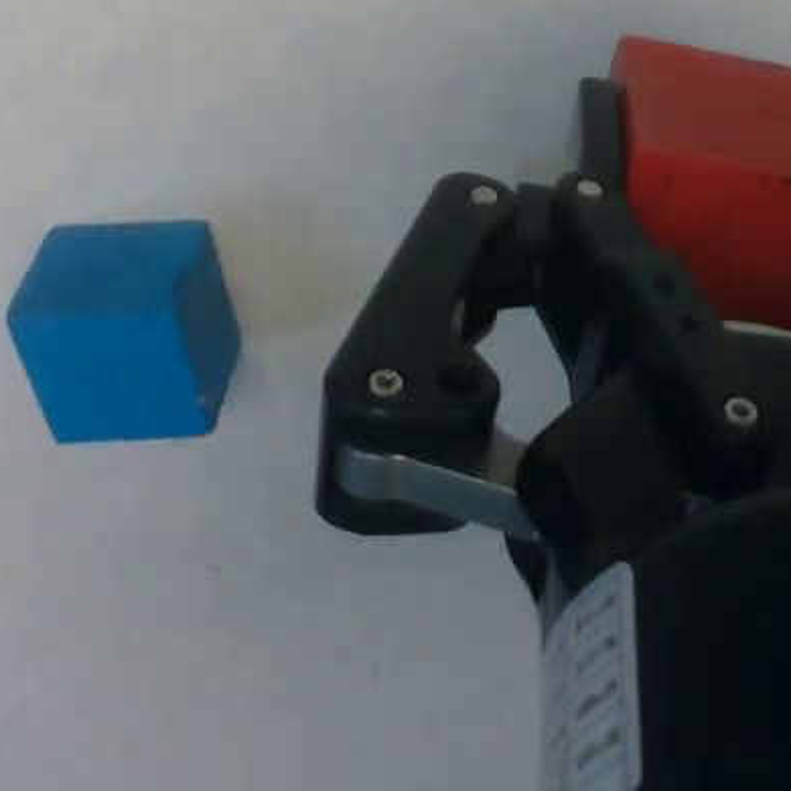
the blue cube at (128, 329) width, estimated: 73mm.
